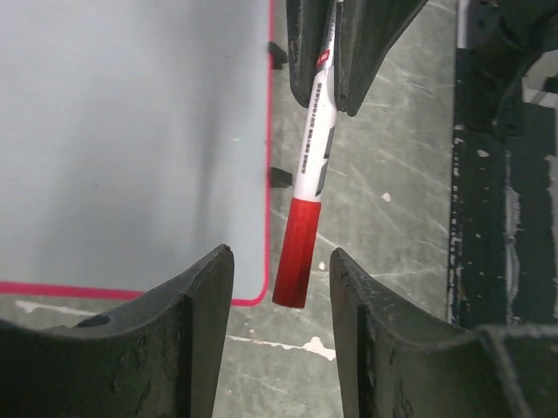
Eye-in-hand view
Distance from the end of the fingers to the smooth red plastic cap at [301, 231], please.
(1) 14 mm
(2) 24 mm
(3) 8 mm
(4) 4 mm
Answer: (2)
